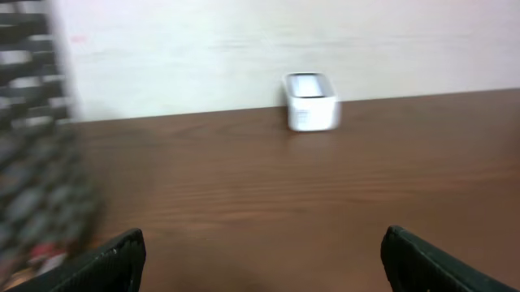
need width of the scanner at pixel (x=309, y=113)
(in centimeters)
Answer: 9.7
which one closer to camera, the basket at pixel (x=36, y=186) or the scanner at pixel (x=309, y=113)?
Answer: basket
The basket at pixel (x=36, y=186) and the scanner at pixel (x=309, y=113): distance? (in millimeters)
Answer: 418
